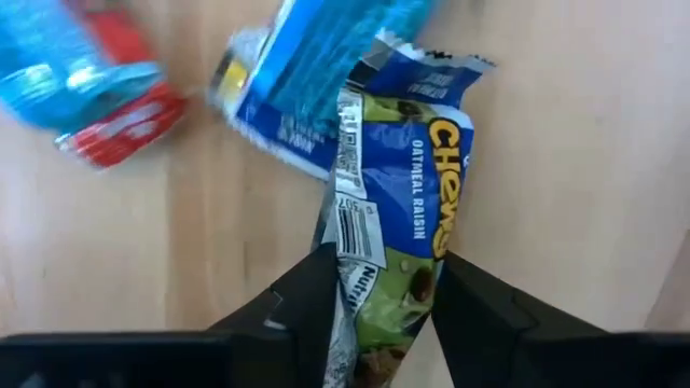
<question>How far laterally do the gripper fingers have to travel to be aligned with the blue-and-green bar @ (415, 194)?</question>
<answer>0.2 in right</answer>
<question>i need the depth for the blue-and-green bar @ (415, 194)</question>
<answer>3.0 in</answer>
<question>What up/down adjustment of the end effector, in its own frame, centers it on the blue-and-green bar @ (415, 194)?</question>
<answer>1.2 in up</answer>
